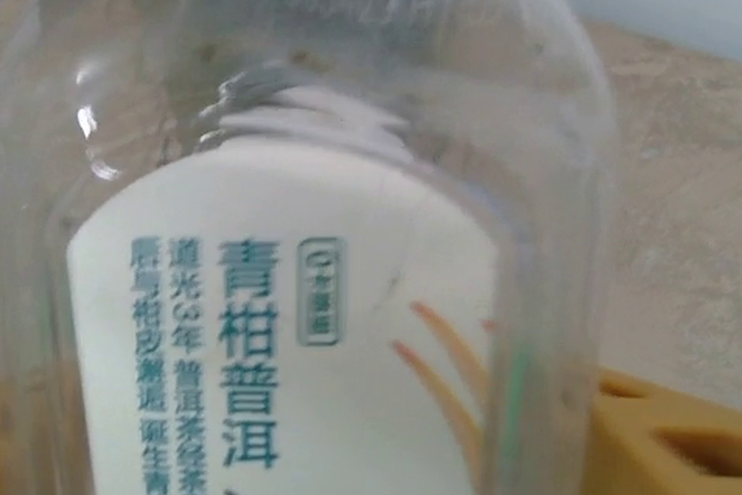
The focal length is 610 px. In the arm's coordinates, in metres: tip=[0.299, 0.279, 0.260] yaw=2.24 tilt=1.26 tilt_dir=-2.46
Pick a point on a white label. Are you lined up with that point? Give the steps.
White label: pixel (276, 294)
Spot straight below the gripper: below the picture
Offset right in the picture ~ -0.002 m
Offset up in the picture ~ -0.014 m (as if seen from straight overhead; perspective puts the point's pixel above the landing spot)
Picture right, in the arm's axes = (cos(yaw), sin(yaw)) = (cos(2.24), sin(2.24)) = (-0.620, 0.784)
Picture up, in the arm's axes = (-sin(yaw), cos(yaw)) = (-0.784, -0.620)
Move = offset right * picture right + offset up * picture up = -0.002 * (-0.620, 0.784) + (-0.014) * (-0.784, -0.620) = (0.012, 0.007) m
Goal = tip + move = (0.299, 0.279) + (0.012, 0.007) = (0.311, 0.286) m
Length of the move = sqrt(0.012**2 + 0.007**2) = 0.014 m
Lined up (within 0.02 m)? 0.014 < 0.02, so yes
